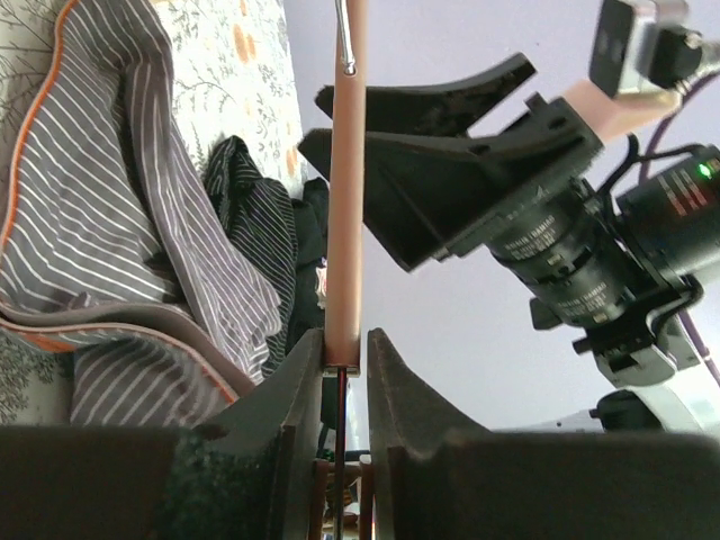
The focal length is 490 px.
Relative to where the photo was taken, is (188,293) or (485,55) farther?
(485,55)

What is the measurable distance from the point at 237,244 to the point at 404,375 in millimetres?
307

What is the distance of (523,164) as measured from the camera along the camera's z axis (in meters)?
0.213

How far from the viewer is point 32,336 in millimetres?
185

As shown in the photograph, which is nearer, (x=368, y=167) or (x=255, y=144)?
(x=368, y=167)

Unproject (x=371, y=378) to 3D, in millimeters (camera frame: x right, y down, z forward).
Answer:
(3, 24, 105)

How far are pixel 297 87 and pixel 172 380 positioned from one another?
672 millimetres

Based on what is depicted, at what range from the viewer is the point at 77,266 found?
0.707 ft

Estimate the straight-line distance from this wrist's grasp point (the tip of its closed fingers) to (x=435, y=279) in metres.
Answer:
0.710

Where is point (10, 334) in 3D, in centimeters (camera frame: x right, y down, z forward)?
(-13.4, 2.5, 18.1)

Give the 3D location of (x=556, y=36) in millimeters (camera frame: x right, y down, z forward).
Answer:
(305, -363, 755)

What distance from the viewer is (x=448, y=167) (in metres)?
0.222

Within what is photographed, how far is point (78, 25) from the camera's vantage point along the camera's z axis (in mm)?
234

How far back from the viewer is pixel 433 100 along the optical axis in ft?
0.917

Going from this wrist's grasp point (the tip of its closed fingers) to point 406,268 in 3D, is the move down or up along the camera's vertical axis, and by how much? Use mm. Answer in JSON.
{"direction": "up", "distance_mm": 22}

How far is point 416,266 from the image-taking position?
241 mm

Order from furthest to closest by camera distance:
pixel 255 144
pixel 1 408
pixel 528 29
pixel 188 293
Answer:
pixel 528 29, pixel 255 144, pixel 188 293, pixel 1 408

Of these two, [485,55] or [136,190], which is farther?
[485,55]

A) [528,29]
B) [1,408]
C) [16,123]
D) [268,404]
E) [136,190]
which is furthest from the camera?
[528,29]

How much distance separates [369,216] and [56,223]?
0.139 m

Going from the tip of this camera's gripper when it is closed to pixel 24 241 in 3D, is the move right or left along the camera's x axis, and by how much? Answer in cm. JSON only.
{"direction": "left", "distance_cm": 13.0}

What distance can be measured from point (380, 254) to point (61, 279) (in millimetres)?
658

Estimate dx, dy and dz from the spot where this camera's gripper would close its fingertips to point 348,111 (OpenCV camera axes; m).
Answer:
(0.001, -0.070, 0.003)

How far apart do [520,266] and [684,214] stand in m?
0.087

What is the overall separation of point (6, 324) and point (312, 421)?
0.474ft

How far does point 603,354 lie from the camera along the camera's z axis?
31.3 centimetres

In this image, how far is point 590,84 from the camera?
250 millimetres
